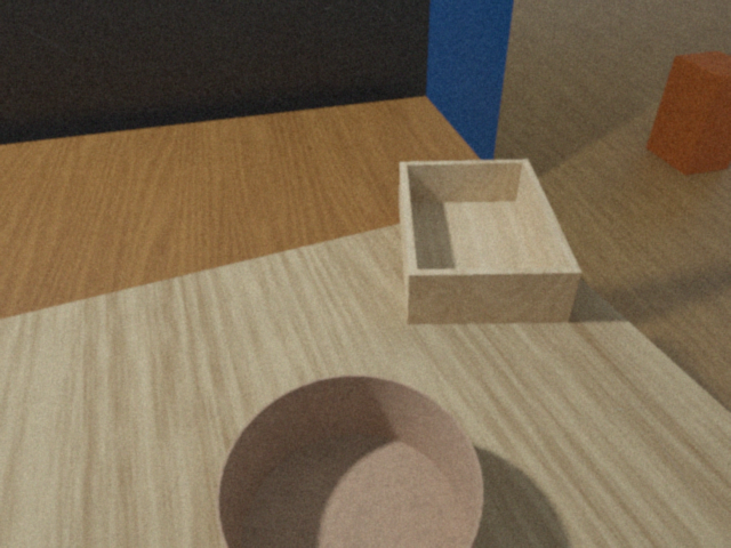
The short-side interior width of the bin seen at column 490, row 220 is 88 mm.
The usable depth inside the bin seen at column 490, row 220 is 34 mm.
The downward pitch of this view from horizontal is 39 degrees.
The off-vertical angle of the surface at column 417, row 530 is 90 degrees.
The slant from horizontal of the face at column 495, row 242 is 0 degrees.
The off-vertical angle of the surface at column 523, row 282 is 0 degrees.
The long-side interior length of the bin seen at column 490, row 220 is 129 mm.
